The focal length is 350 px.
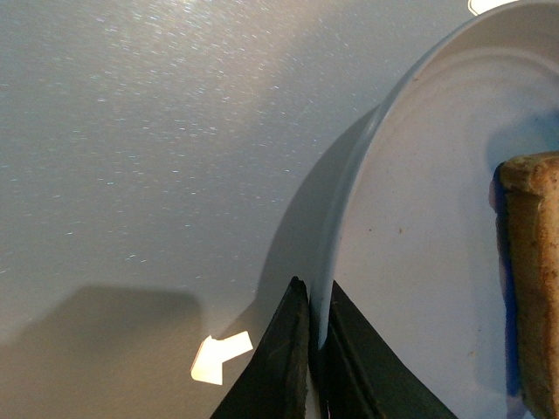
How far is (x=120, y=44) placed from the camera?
10.4cm

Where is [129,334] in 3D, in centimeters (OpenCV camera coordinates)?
(-4.7, 3.8, 11.0)

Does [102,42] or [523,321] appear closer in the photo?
[102,42]

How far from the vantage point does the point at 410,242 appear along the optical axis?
0.121 metres

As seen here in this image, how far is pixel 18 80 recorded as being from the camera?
9.6 cm

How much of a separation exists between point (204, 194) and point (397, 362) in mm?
76

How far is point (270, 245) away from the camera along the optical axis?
0.122 meters

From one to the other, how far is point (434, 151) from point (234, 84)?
7.5cm

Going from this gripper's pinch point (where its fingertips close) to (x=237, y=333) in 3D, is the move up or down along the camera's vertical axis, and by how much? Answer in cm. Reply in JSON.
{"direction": "down", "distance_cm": 2.0}

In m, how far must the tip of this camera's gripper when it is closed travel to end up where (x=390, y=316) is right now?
0.035

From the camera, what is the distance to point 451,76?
12.2cm

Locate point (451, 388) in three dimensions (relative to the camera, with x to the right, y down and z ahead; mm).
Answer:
(66, 67, 133)

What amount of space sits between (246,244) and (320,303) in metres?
0.043

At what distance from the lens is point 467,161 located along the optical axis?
5.29 inches

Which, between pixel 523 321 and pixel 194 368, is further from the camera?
pixel 523 321

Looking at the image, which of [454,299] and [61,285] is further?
[454,299]

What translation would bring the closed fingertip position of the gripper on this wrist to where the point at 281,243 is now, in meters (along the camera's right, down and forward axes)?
(-0.008, -0.011, 0.020)

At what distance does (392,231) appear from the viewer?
11.6 centimetres

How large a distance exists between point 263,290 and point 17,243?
0.075 metres

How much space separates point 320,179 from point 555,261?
92 mm

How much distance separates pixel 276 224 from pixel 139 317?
5.4cm

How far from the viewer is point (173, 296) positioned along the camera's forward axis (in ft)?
0.373

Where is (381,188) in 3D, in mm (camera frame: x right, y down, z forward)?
(33, -9, 114)

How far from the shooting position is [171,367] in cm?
11.5

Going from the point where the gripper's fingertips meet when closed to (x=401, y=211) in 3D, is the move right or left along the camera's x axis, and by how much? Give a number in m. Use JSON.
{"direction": "right", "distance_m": 0.033}
